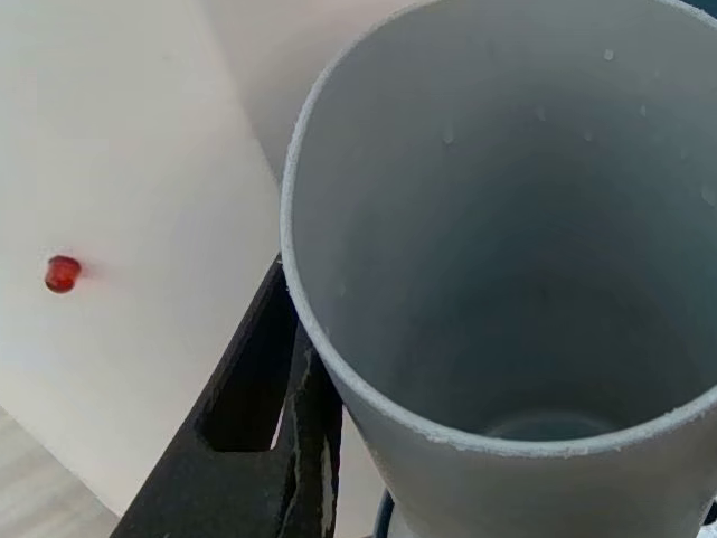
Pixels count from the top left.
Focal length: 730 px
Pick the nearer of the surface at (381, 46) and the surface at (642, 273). The surface at (381, 46)
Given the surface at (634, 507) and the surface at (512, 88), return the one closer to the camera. The surface at (634, 507)
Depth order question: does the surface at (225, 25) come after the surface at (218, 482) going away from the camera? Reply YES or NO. YES
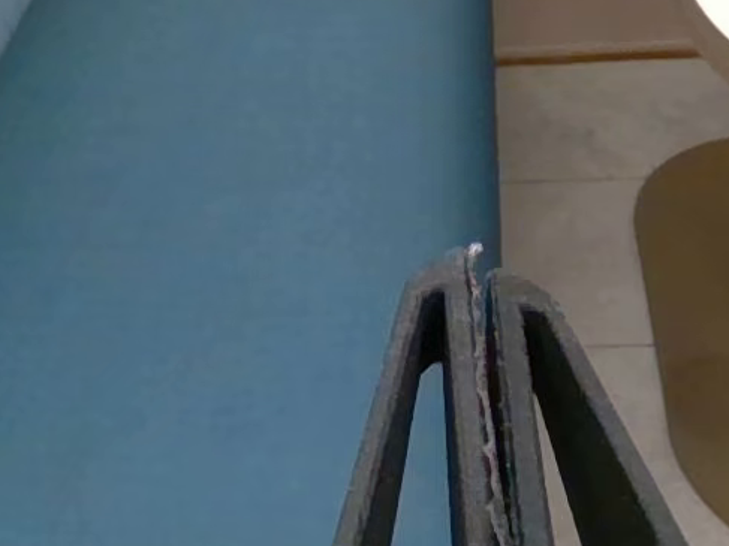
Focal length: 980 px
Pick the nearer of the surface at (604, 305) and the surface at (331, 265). The surface at (331, 265)
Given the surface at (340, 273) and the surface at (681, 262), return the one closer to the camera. The surface at (340, 273)
